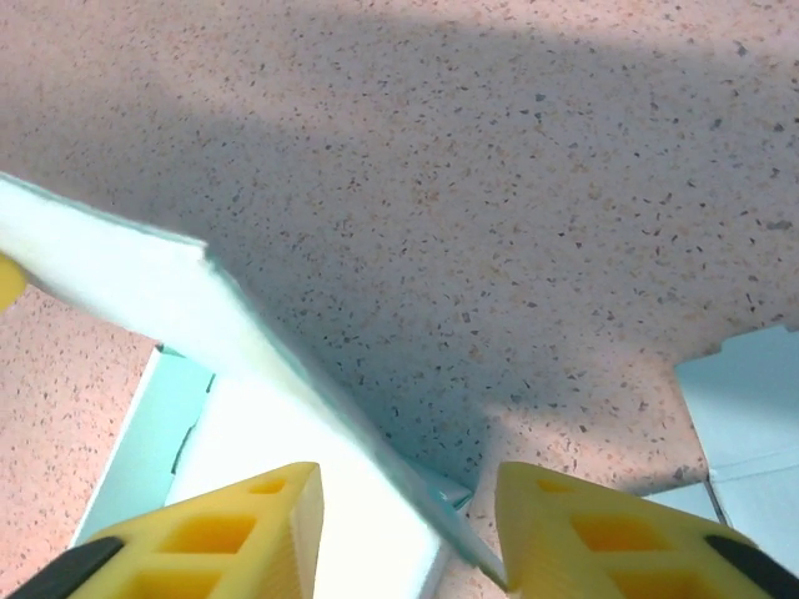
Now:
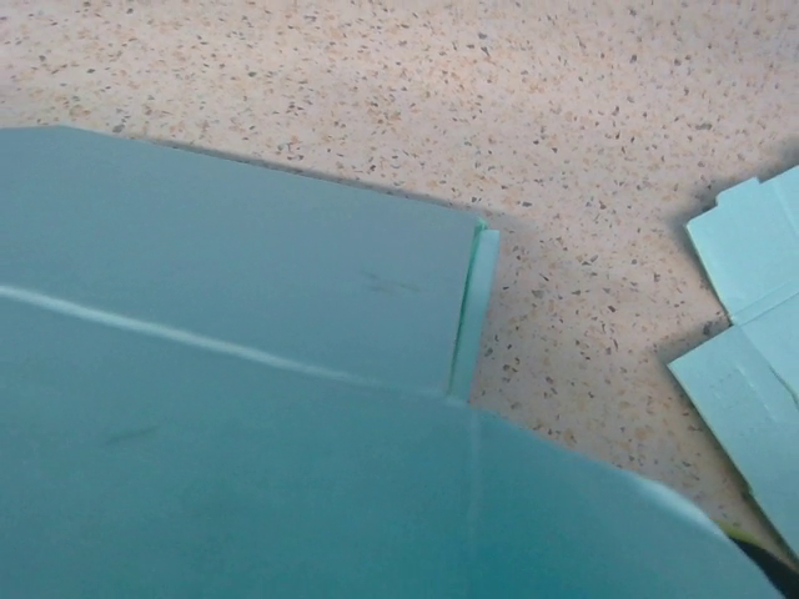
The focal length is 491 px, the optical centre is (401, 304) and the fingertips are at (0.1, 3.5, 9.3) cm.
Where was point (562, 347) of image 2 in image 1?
[523, 454]
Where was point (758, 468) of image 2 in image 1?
out of view
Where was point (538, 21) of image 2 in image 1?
[609, 74]
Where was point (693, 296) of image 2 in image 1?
[677, 434]
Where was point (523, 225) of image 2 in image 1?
[522, 326]
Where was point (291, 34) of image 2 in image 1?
[364, 102]
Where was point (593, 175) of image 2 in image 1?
[612, 279]
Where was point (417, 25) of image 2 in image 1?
[476, 86]
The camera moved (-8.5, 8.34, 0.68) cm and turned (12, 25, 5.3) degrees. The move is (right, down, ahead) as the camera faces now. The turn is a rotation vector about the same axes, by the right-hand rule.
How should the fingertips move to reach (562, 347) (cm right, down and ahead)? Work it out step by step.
Match in image 1: (523, 454)
Lens distortion: small
Corrected for the turn = (523, 454) rotated by (-12, -25, -5.3) degrees = (325, 570)
Parallax in x = 325 - 562 = -237 px
Pixels from centre = 325 - 401 = -76 px
Depth = (focal length × move right - pixels from centre × move ahead) / parallax = (491 × (-8.5) - (-76) × 0.68) / (-237) = (-4173.5 - (-51.68)) / (-237) = -4121.82 / (-237) = 17.4 cm
Right of the camera = (x - centre x) × depth / focal length = (562 - 401) × 17.4 / 491 = 5.7 cm
Down from the camera = (y - centre y) × depth / focal length = (347 - 304) × 17.4 / 491 = 1.5 cm
From the fingertips = (right, down, depth) - fingertips = (5.7, 1.5, 17.4) - (0.1, 3.5, 9.3) = (5.6, -2.0, 8.1) cm
Between the fingers? no
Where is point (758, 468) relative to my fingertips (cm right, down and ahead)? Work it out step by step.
Match in image 1: out of view, so can't triangulate
Estimated depth ≈ 15.2 cm
Right of the camera ≈ 11.2 cm
Down from the camera ≈ 5.2 cm
From the fingertips = (right, down, depth) - fingertips = (11.2, 5.2, 15.2) - (0.1, 3.5, 9.3) = (11.1, 1.7, 5.9) cm
Between the fingers? no
